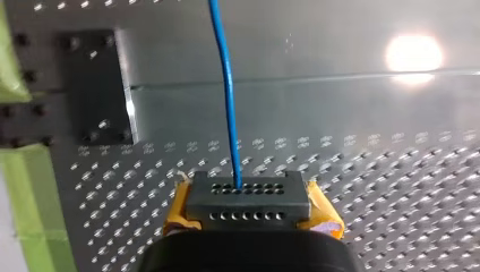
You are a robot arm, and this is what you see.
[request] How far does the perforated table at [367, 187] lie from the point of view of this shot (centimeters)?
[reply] approx. 30.9 cm
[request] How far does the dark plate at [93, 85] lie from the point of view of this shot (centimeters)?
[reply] approx. 29.4 cm
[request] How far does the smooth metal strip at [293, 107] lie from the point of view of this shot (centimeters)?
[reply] approx. 29.2 cm
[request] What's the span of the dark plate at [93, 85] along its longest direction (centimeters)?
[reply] approx. 9.6 cm
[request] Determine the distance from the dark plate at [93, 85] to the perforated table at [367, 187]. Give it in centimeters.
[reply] approx. 25.7 cm
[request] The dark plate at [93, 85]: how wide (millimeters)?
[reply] approx. 53 mm
